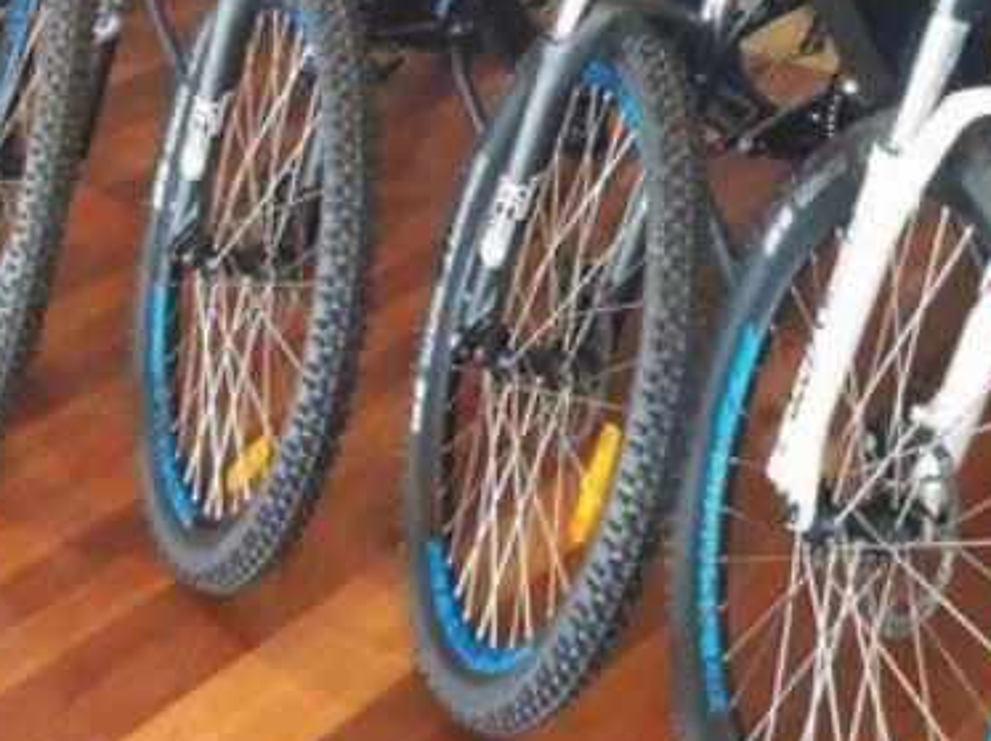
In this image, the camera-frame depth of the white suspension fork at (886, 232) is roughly 2.06 metres.
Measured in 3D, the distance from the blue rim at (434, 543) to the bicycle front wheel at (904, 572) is 0.41 metres.
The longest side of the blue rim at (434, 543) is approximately 0.53 metres.
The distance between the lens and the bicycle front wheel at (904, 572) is 2.29 metres.
